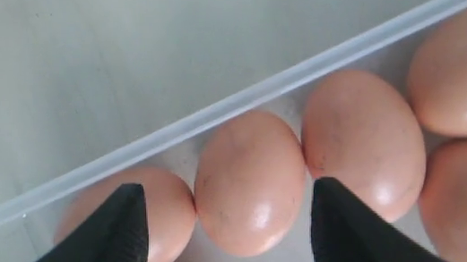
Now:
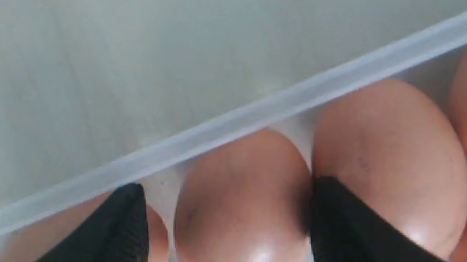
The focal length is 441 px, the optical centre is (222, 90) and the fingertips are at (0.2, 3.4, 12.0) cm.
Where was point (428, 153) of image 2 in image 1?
[388, 124]
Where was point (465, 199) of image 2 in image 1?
[422, 163]
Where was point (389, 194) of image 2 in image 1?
[358, 161]
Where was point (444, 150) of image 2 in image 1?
[401, 124]
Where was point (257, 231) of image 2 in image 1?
[258, 190]
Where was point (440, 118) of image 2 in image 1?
[398, 98]
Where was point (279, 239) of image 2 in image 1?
[276, 196]
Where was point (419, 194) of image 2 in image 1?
[382, 160]
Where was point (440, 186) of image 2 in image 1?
[399, 153]
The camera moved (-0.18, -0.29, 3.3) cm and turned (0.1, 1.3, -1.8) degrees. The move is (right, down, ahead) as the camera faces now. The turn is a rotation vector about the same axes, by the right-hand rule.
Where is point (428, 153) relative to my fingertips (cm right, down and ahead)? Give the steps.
Match in image 1: (388, 124)
Lens distortion: small
With the camera's turn undone = (388, 124) rotated by (-0.1, -1.3, 1.8) degrees = (376, 129)
Parallax in x = 376 - 428 = -52 px
Pixels from centre = 376 - 222 = 154 px
Depth = (focal length · move right - pixels from centre · move ahead) / parallax = (441 · (-0.18) - 154 · 3.3) / (-52) = (-79.38 - 508.2) / (-52) = -587.58 / (-52) = 11.3 cm
Right of the camera = (x - centre x) · depth / focal length = (428 - 222) · 11.3 / 441 = 5.3 cm
Down from the camera = (y - centre y) · depth / focal length = (153 - 90) · 11.3 / 441 = 1.6 cm
Offset = (right, down, depth) - fingertips = (5.3, 1.6, 11.3) - (0.2, 3.4, 12.0) = (5.1, -1.8, -0.7) cm
Between the fingers? no
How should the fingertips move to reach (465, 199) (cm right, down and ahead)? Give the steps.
Match in image 1: (422, 163)
Lens distortion: small
With the camera's turn undone = (422, 163) rotated by (-0.1, -1.3, 1.8) degrees = (408, 169)
Parallax in x = 408 - 465 = -57 px
Pixels from centre = 408 - 222 = 186 px
Depth = (focal length · move right - pixels from centre · move ahead) / parallax = (441 · (-0.18) - 186 · 3.3) / (-57) = (-79.38 - 613.8) / (-57) = -693.18 / (-57) = 12.2 cm
Right of the camera = (x - centre x) · depth / focal length = (465 - 222) · 12.2 / 441 = 6.7 cm
Down from the camera = (y - centre y) · depth / focal length = (199 - 90) · 12.2 / 441 = 3.0 cm
Offset = (right, down, depth) - fingertips = (6.7, 3.0, 12.2) - (0.2, 3.4, 12.0) = (6.5, -0.4, 0.2) cm
Between the fingers? no
